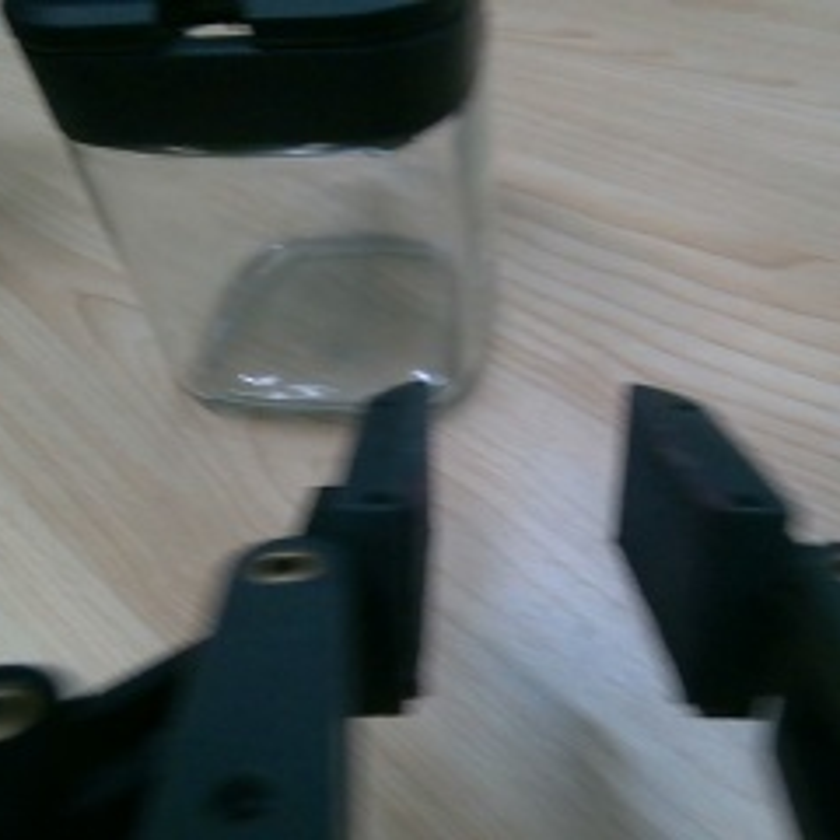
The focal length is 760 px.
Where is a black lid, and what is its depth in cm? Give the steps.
Location: (169, 75)
Edges: (36, 75), (474, 75)
Apparent span = 474 - 36 = 438 px
Real span ≈ 7.5 cm
Depth = focal length × real span / apparent span = 760 × 7.5 / 438 = 13.0 cm
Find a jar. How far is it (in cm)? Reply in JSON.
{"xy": [271, 127], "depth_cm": 12.9}
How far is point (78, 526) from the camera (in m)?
0.153
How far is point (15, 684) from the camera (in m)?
0.061
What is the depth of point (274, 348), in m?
0.173
